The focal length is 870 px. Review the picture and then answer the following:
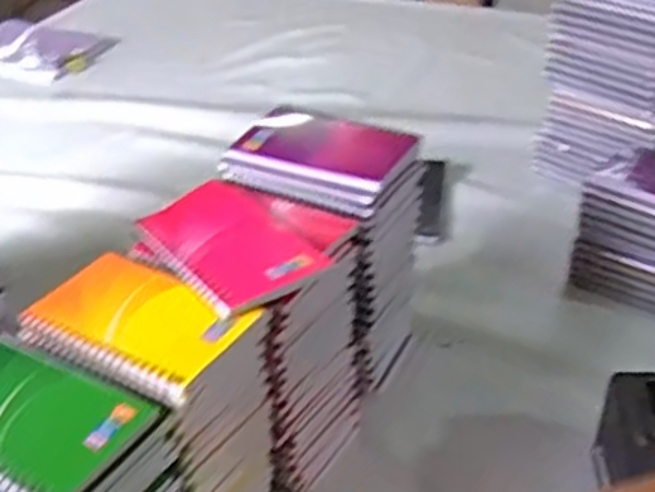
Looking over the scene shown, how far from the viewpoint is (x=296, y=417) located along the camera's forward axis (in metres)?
0.600

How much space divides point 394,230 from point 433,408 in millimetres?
160

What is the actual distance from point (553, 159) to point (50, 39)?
864 mm

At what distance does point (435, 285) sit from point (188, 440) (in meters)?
0.405

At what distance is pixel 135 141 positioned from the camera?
111.5 centimetres

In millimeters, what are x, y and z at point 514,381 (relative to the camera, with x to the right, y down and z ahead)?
(162, 119, 767)

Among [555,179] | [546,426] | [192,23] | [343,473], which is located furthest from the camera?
[192,23]

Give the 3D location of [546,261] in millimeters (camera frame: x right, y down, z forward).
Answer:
(213, 17, 874)

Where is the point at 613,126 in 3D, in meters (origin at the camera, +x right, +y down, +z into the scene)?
(0.290, -0.120, 0.924)

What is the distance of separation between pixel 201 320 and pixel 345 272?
114 mm

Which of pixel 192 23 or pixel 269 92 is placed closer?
pixel 269 92

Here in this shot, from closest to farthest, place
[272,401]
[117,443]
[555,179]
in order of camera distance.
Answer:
[117,443]
[272,401]
[555,179]

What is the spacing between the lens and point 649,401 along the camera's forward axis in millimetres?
618

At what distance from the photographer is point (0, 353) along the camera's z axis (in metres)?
0.504

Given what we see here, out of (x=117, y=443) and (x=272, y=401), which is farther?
(x=272, y=401)

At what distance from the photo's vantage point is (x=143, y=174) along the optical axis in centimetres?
112.6

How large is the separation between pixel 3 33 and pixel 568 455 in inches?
45.13

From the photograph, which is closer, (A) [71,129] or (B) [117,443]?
(B) [117,443]

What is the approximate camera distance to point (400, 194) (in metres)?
0.699

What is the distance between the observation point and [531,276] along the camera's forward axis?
2.805 ft

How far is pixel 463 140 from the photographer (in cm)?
108.4

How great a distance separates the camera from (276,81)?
46.74 inches

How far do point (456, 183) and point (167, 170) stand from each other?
1.224 ft
